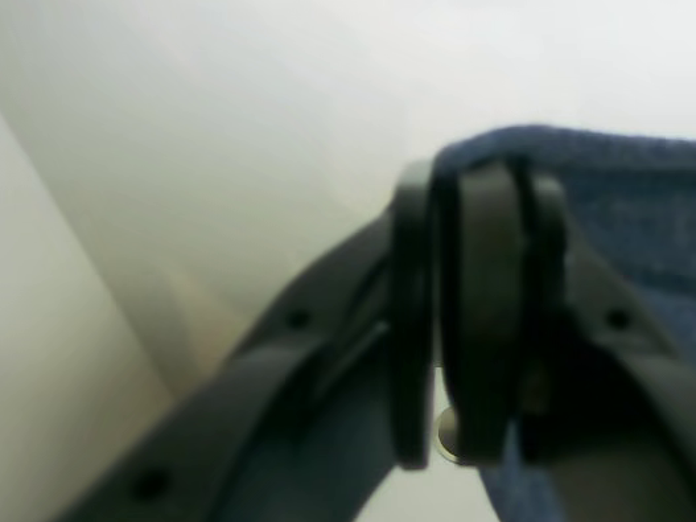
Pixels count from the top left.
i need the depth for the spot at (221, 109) About 67.0cm.
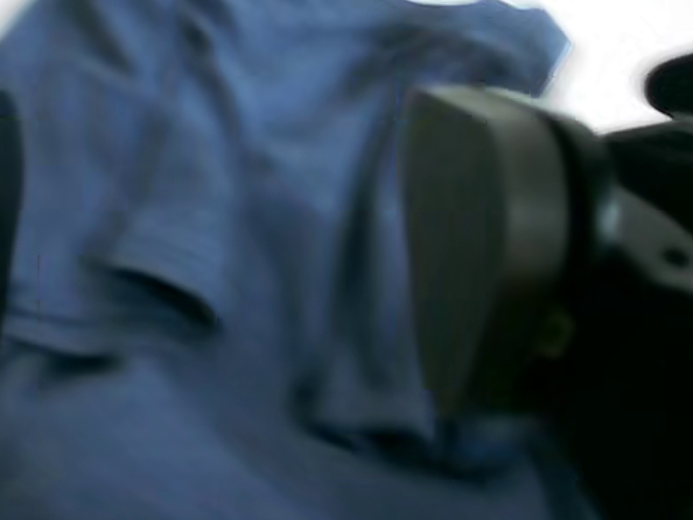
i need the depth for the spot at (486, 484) About 28.6cm.
